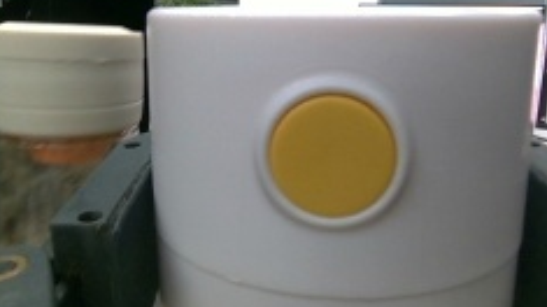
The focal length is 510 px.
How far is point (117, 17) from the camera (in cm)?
153.2
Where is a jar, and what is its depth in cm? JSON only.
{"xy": [343, 212], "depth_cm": 6.0}
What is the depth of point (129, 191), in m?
0.079
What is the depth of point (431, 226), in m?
0.062
